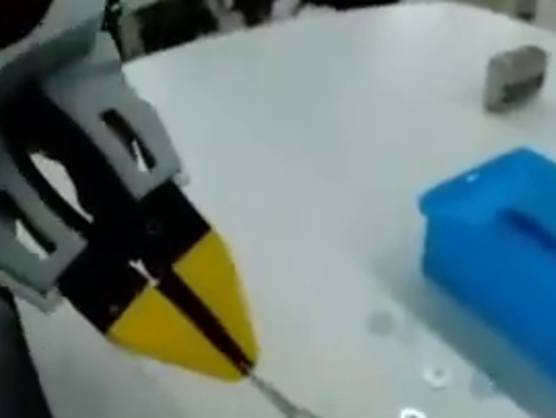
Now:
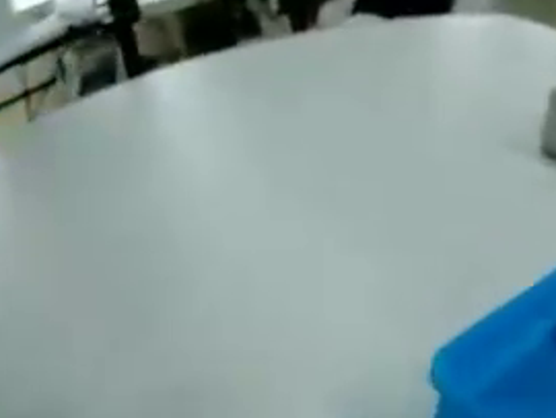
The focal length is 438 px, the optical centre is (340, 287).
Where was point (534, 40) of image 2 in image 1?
[476, 22]
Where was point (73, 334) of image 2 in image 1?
hidden
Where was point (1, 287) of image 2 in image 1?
hidden
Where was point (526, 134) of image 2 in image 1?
[469, 94]
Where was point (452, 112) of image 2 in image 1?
[408, 80]
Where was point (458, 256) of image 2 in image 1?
[423, 172]
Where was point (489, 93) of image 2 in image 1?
[438, 66]
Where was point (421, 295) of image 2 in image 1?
[400, 195]
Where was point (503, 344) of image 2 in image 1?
[463, 206]
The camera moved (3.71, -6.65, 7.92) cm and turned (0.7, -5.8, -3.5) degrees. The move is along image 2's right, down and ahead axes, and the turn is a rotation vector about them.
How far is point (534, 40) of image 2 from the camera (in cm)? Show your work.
In image 1: (476, 22)
Lens distortion: too large to triangulate
Depth by eye ≈ 70.5 cm
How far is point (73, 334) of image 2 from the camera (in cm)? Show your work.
In image 1: hidden, so can't triangulate
Depth by eye ≈ 22.6 cm
